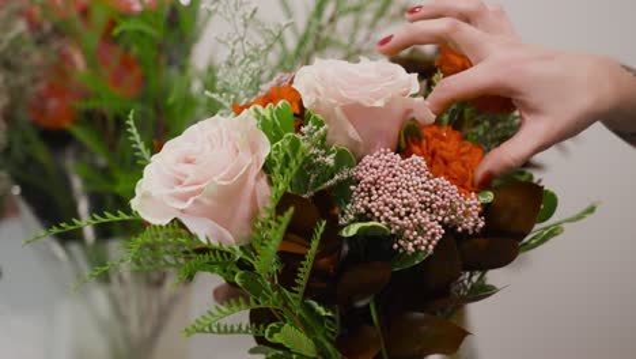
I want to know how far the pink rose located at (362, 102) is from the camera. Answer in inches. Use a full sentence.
In this image, the depth of the pink rose located at (362, 102) is roughly 22.8 in.
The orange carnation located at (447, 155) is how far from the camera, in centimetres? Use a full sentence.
The orange carnation located at (447, 155) lies at roughly 59.5 cm from the camera.
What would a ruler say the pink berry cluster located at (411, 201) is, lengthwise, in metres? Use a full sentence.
In the real world, the longest dimension of the pink berry cluster located at (411, 201) is about 0.075 m.
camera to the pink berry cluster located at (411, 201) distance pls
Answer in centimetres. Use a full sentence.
In camera coordinates, the pink berry cluster located at (411, 201) has a depth of 56.4 cm.
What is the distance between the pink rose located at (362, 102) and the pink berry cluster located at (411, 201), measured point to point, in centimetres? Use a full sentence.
The straight-line distance between the pink rose located at (362, 102) and the pink berry cluster located at (411, 201) is 6.2 cm.
